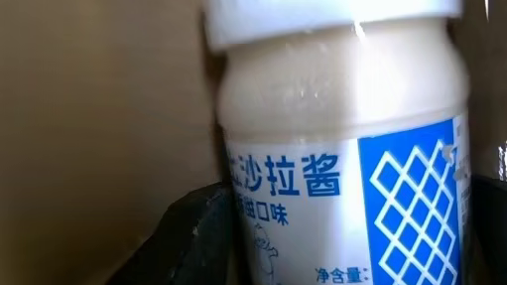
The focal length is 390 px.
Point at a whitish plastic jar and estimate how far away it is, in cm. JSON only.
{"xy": [342, 112], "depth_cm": 6.8}
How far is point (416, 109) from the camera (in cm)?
7.1
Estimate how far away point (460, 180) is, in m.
0.080
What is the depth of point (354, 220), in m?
0.071
